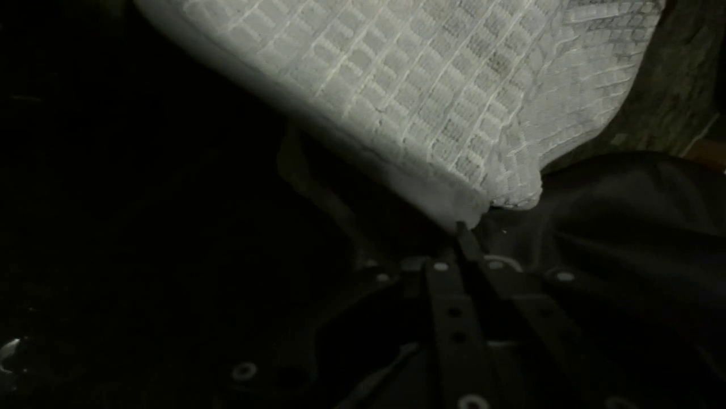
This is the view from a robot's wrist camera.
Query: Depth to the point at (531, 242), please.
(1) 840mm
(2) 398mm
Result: 2
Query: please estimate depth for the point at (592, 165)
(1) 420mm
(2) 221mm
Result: 1
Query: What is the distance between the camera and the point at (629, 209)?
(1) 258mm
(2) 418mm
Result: 2
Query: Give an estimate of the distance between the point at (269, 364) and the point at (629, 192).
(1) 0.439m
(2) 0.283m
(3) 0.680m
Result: 1
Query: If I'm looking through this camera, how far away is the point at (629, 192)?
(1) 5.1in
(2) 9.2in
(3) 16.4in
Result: 3
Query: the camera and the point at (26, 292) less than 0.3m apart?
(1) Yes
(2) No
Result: 1
